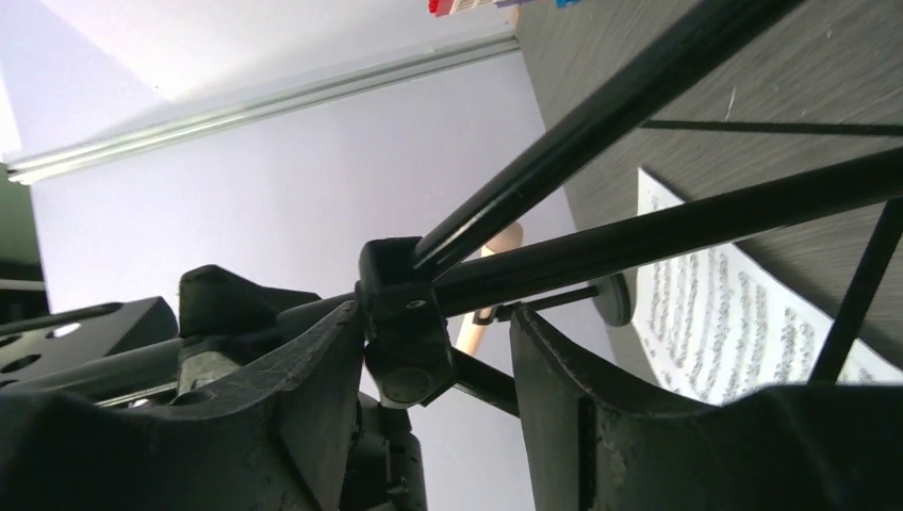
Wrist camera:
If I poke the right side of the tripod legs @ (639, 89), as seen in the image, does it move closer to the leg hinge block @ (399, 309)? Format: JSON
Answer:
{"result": "yes"}
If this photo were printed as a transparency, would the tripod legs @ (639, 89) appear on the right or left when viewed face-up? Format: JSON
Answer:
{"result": "right"}
